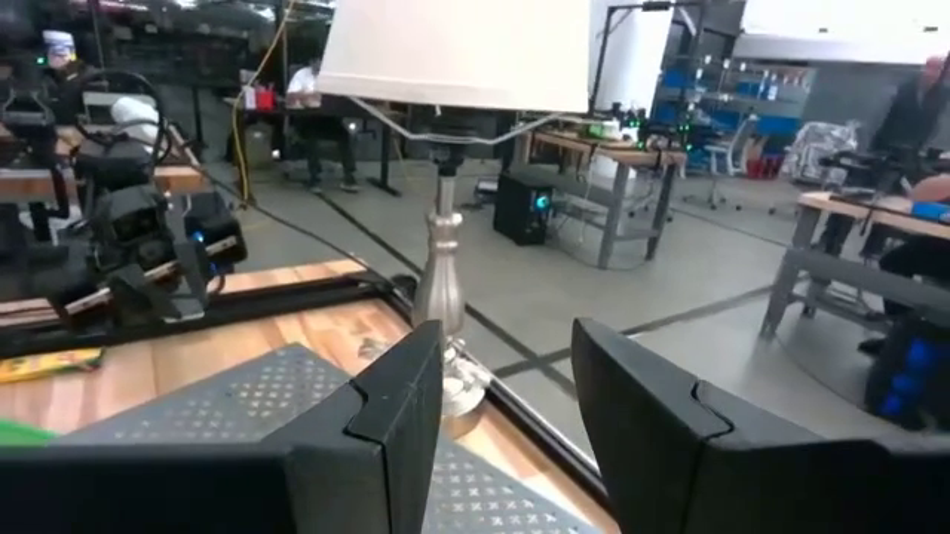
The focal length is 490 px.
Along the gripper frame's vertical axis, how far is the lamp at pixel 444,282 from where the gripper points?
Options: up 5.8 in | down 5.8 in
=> down 5.8 in
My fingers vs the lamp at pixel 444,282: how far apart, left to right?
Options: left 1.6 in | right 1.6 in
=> left 1.6 in
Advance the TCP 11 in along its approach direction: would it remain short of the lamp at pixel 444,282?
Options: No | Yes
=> Yes
